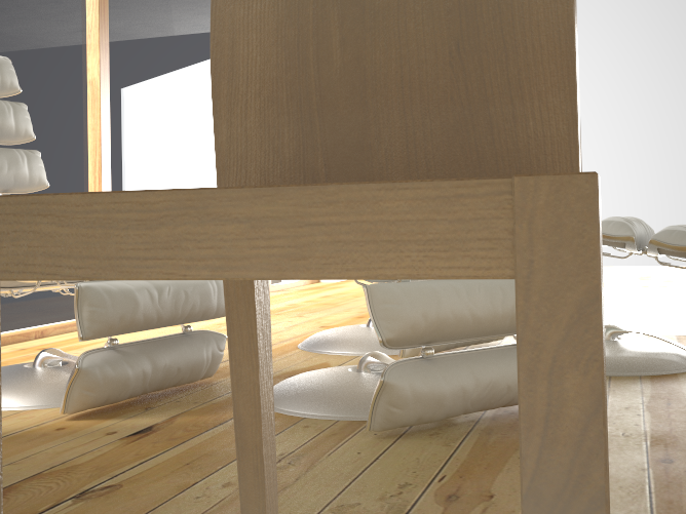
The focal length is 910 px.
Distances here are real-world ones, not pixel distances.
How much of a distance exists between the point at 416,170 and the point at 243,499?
39 cm

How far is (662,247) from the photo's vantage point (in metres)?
2.38

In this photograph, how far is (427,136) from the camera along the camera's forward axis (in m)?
0.84

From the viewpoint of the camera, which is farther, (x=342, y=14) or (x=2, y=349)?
(x=2, y=349)

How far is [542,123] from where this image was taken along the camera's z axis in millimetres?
812

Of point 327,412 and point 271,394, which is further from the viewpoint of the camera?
point 327,412

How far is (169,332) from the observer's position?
368cm

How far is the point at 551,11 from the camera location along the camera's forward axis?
2.63ft

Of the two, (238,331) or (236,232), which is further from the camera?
(238,331)

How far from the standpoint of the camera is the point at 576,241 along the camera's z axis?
430mm

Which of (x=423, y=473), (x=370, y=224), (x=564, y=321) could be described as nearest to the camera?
(x=564, y=321)

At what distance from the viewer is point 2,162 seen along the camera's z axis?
2590 mm

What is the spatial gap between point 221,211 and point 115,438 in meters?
1.46

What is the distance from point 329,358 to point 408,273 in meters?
2.44

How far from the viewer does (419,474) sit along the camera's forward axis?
1.54m

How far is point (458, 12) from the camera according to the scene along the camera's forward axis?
82cm

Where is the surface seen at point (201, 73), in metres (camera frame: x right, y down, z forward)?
(-0.78, -1.02, 4.99)

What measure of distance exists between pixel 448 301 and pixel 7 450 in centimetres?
90

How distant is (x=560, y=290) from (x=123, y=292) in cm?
174

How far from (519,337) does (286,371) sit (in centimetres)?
223

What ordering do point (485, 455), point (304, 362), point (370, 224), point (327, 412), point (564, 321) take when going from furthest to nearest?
point (304, 362), point (327, 412), point (485, 455), point (370, 224), point (564, 321)

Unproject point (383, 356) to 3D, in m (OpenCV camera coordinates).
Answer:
(0.10, 0.24, 2.20)

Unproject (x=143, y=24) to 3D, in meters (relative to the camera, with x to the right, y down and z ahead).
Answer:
(-0.98, -1.14, 4.38)
